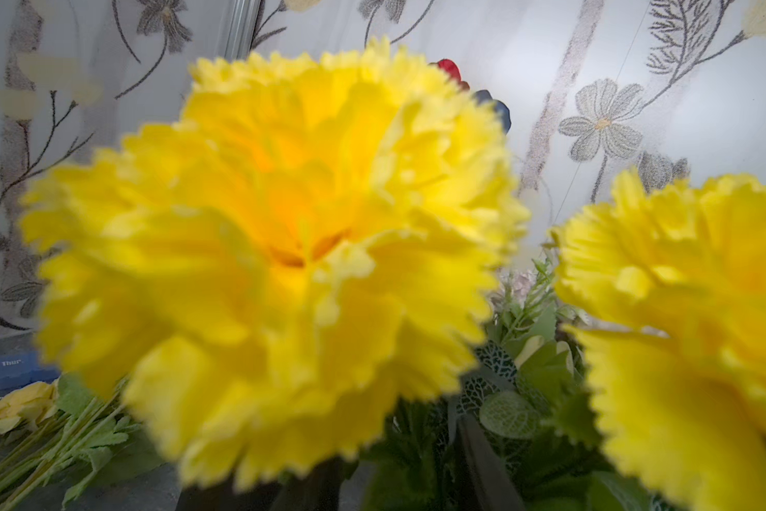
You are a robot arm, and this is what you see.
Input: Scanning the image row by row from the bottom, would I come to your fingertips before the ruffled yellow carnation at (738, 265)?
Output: Yes.
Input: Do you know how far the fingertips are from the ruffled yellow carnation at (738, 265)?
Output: From the fingertips, the distance to the ruffled yellow carnation at (738, 265) comes to 0.08 metres.
